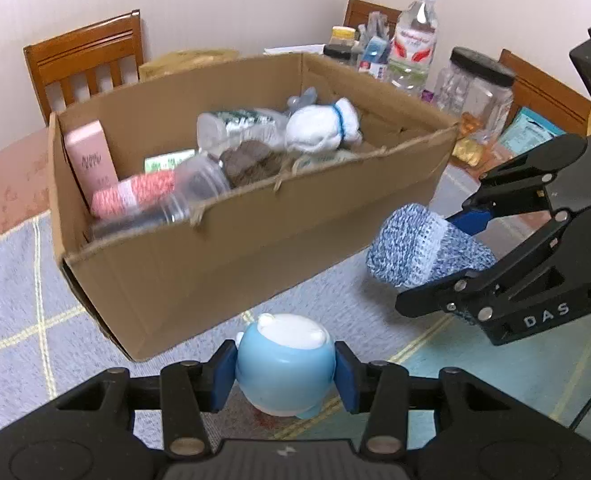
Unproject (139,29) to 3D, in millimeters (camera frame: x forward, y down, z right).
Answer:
(805, -671, -473)

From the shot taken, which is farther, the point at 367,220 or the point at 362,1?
the point at 362,1

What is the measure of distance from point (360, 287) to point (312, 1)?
1.349 m

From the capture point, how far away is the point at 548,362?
0.204 metres

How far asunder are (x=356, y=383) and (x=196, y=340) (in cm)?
13.9

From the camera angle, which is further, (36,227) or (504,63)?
(504,63)

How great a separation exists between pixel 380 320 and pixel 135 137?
0.933 ft

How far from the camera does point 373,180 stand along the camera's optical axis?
0.201 meters

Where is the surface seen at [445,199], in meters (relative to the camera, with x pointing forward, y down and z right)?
(0.339, -0.047, 0.164)

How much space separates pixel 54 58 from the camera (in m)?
0.687

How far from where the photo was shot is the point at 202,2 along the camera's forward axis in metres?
0.908

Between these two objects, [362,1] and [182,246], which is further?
[362,1]

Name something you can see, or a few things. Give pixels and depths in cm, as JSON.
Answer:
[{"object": "teal mat", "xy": [491, 371], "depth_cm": 20.2}, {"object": "cardboard box", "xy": [271, 245], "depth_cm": 18.5}, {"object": "small light-blue round toy", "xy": [284, 363], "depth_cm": 12.1}]

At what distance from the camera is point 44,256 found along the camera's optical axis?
247 millimetres

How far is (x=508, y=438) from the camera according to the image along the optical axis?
0.166ft

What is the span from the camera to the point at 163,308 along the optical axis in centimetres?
16.7

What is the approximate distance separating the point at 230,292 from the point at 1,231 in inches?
12.00

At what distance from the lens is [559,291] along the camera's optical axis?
10.1cm
